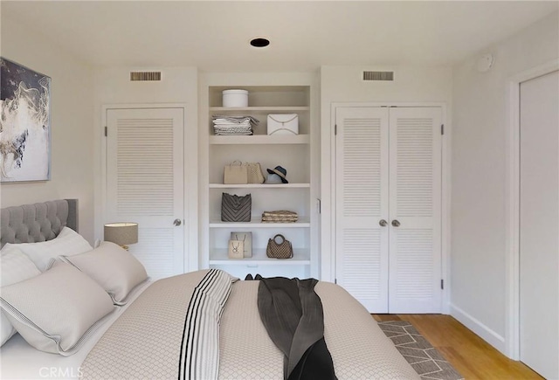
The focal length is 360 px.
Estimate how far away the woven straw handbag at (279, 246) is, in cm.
359.4
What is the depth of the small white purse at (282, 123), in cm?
360.0
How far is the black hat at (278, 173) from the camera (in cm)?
366.4
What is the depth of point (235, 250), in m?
3.596
